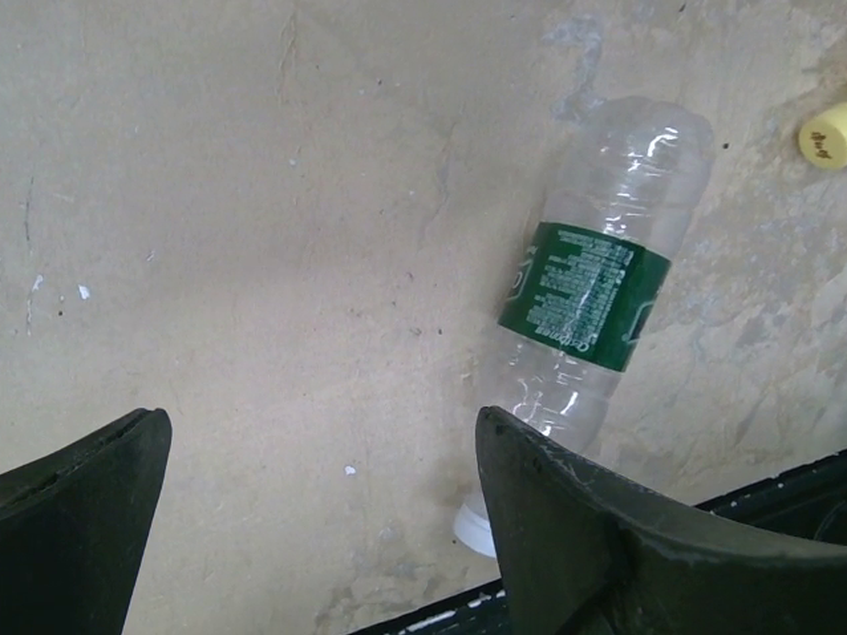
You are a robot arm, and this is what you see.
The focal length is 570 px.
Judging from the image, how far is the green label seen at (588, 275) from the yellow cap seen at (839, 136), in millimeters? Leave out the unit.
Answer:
165
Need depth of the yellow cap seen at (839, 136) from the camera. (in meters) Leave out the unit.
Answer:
0.285
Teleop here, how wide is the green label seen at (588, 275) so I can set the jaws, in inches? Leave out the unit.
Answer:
2.4
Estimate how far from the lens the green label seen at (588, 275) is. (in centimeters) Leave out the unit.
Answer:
24.9
